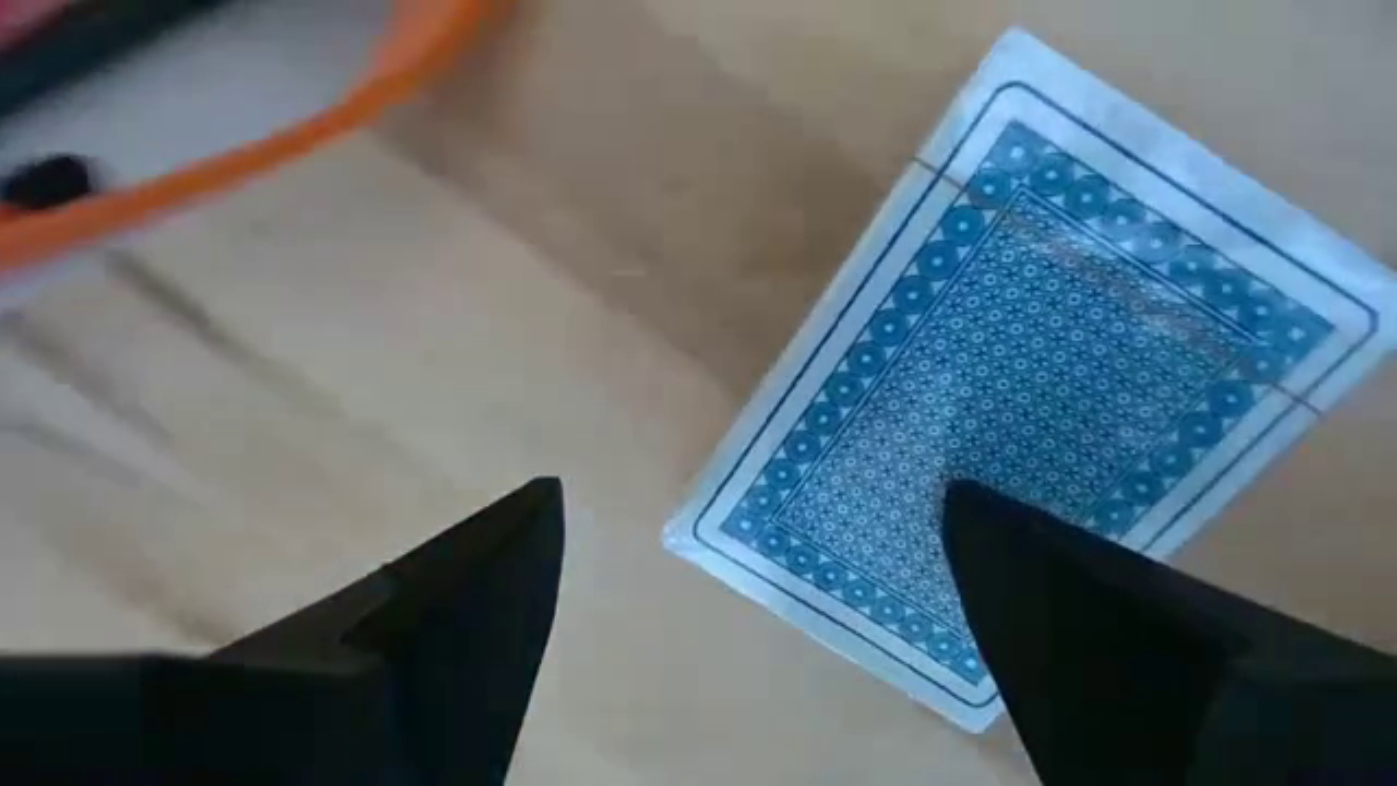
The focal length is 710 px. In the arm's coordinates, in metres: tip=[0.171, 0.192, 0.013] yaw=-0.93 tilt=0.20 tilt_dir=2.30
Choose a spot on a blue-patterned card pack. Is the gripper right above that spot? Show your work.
Blue-patterned card pack: pixel (1027, 374)
Where the gripper would land: (780, 449)
Error right in the picture ≈ 0.041 m
Error up in the picture ≈ 0.017 m
Picture right, in the arm's axes = (cos(yaw), sin(yaw)) = (cos(-0.93), sin(-0.93)) = (0.598, -0.802)
Picture up, in the arm's axes = (-sin(yaw), cos(yaw)) = (0.802, 0.598)
Move = error right * picture right + error up * picture up = 0.041 * (0.598, -0.802) + 0.017 * (0.802, 0.598) = (0.038, -0.023) m
Goal = tip + move = (0.171, 0.192) + (0.038, -0.023) = (0.209, 0.169) m
Length of the move = sqrt(0.038^2 + (-0.023)^2) = 0.044 m
Lined up (within 0.02 m)? 0.044 >= 0.02, so no
